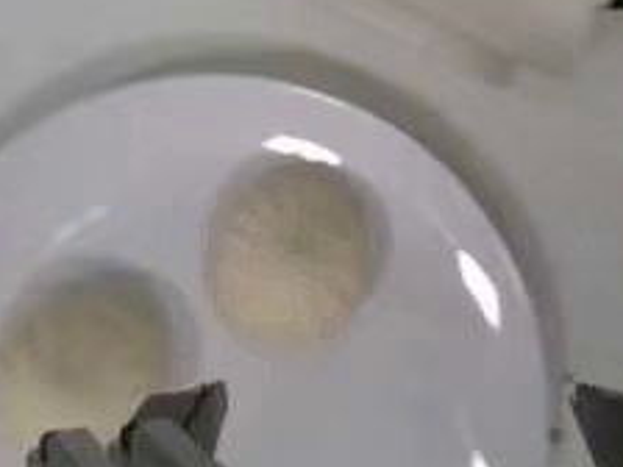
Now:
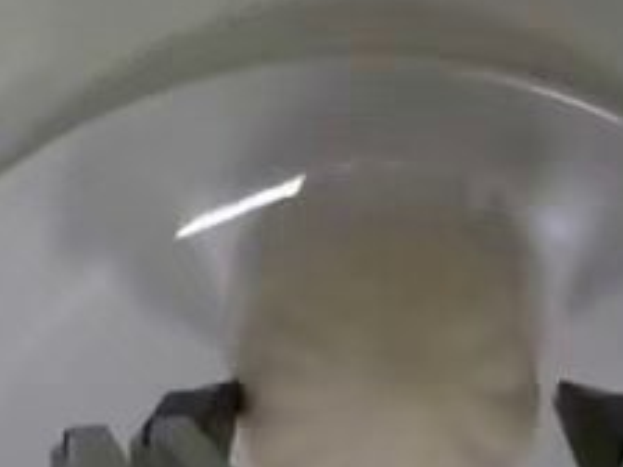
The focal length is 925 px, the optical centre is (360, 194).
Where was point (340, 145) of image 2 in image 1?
[300, 142]
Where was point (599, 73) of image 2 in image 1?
[454, 160]
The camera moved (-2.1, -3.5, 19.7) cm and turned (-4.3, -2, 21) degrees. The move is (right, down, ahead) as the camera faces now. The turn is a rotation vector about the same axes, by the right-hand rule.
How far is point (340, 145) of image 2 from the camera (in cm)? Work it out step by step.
Match in image 1: (300, 142)
Lens distortion: small
Without the rotation = (300, 142) rotated by (4.3, 2, -21) degrees = (304, 93)
Shift in y = 93 − 145 = -52 px
Pixels from centre = 93 − 194 = -101 px
Depth = (focal length × move down − pixels from centre × move ahead) / shift = (925 × (-3.5) − (-101) × 19.7) / (-52) = (-3237.5 − (-1989.7)) / (-52) = -1247.8 / (-52) = 24.0 cm
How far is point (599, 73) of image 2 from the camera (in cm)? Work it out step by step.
Match in image 1: (454, 160)
Lens distortion: small
Without the rotation = (454, 160) rotated by (4.3, 2, -21) degrees = (455, 54)
Shift in x = 455 − 599 = -144 px
Pixels from centre = 455 − 360 = 95 px
Depth = (focal length × move right − pixels from centre × move ahead) / shift = (925 × (-2.1) − 95 × 19.7) / (-144) = (-1942.5 − 1871.5) / (-144) = -3814 / (-144) = 26.5 cm
